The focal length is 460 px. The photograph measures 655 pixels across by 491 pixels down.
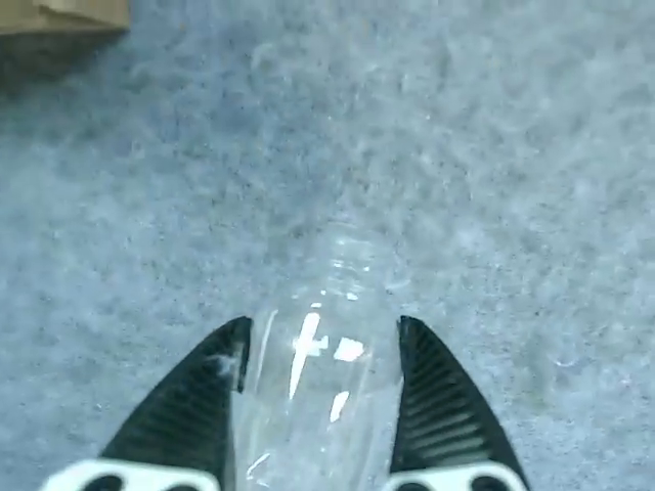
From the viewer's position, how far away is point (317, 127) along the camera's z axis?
14.6cm

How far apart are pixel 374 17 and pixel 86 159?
101 millimetres

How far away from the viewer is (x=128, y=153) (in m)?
0.150

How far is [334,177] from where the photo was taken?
0.151 metres

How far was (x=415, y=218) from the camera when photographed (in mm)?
156

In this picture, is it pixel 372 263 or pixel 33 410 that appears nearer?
pixel 372 263

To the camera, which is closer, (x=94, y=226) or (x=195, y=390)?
(x=195, y=390)

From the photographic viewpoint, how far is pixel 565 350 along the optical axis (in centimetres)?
17.3

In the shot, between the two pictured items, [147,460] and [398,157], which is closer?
[147,460]

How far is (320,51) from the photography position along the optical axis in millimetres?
138

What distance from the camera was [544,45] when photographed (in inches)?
5.37

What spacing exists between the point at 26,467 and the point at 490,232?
21.7 cm

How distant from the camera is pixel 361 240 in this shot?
0.159 metres

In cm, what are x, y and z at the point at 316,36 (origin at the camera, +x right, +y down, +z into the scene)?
(-0.7, -6.2, 13.6)

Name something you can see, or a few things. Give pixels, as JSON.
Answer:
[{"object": "clear bottle", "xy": [317, 378]}]

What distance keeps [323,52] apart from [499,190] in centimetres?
7.1

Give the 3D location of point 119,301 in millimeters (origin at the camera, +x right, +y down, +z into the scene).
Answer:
(-80, 20, 169)
